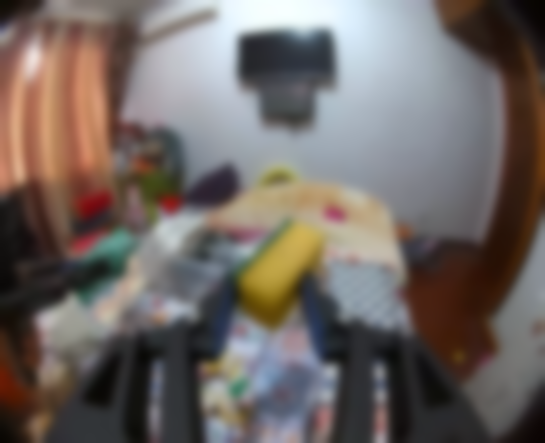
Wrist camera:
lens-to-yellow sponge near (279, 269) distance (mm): 109
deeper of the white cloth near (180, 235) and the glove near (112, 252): white cloth
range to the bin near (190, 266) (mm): 249
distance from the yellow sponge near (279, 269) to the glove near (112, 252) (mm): 188
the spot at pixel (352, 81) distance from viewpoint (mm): 1191
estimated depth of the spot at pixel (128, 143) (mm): 1612
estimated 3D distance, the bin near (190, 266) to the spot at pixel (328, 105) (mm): 1533
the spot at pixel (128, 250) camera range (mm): 193
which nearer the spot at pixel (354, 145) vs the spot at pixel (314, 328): spot at pixel (314, 328)
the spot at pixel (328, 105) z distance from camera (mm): 1329
